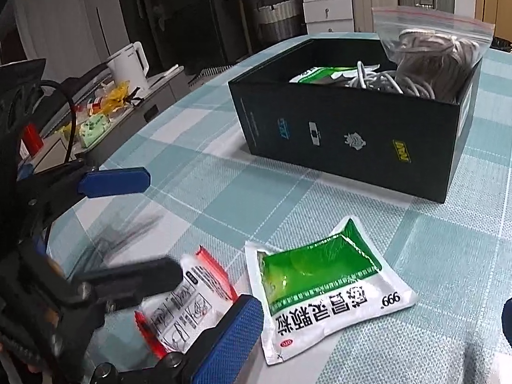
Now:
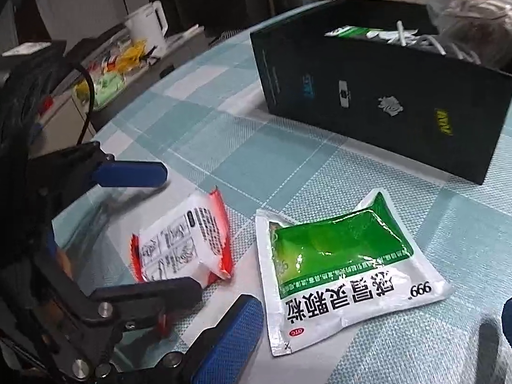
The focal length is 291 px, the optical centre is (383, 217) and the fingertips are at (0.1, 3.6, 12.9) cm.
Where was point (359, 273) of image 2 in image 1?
[336, 289]
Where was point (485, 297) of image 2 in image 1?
[451, 301]
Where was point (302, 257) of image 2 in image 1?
[286, 278]
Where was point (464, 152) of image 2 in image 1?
[423, 177]
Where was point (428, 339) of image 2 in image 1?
[400, 341]
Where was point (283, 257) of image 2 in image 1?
[270, 280]
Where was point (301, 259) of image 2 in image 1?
[286, 280]
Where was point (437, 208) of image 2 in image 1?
[403, 228]
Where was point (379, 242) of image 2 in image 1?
[352, 261]
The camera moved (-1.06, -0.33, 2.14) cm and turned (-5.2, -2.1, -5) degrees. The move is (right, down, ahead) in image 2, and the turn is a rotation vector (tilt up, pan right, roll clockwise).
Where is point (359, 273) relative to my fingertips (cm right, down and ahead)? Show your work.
Match in image 1: (336, 289)
Lens distortion: too large to triangulate
Depth by eye ≈ 12.6 cm
Right of the camera = (x - centre x) × depth / focal length = (359 - 383) × 12.6 / 291 = -1.0 cm
Down from the camera = (y - centre y) × depth / focal length = (273 - 217) × 12.6 / 291 = 2.4 cm
Offset = (right, down, depth) - fingertips = (-1.0, 2.4, 12.6) - (0.1, 3.6, 12.9) = (-1.1, -1.2, -0.3) cm
If I closed now, would that point be between the fingertips? maybe
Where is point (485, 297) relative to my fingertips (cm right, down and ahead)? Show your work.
Match in image 1: (451, 301)
Lens distortion: too large to triangulate
Depth by eye ≈ 13.0 cm
Right of the camera ≈ 4.9 cm
Down from the camera ≈ 3.8 cm
Offset = (right, down, depth) - fingertips = (4.9, 3.8, 13.0) - (0.1, 3.6, 12.9) = (4.8, 0.2, 0.1) cm
If I closed now, would that point be between the fingertips? maybe
